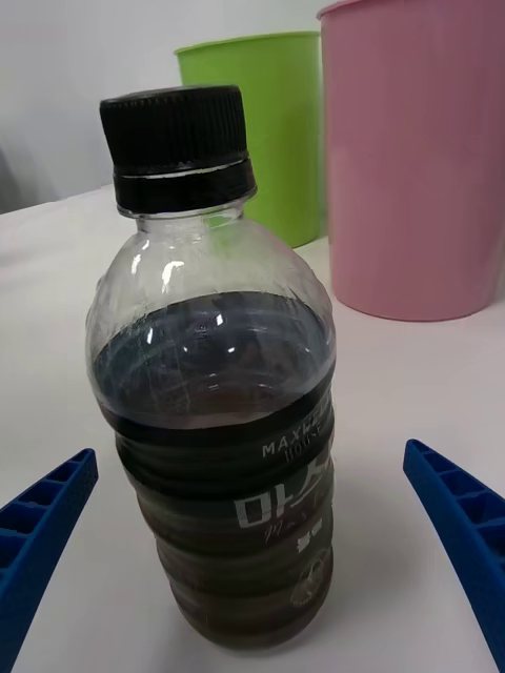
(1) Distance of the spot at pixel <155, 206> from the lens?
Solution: 3.3 inches.
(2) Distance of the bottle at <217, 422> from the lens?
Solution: 3.6 inches.
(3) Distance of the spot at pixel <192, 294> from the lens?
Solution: 3.5 inches.
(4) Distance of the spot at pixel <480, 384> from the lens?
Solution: 10.5 inches.
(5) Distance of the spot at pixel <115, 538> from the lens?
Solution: 7.9 inches.
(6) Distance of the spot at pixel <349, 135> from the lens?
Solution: 11.5 inches.
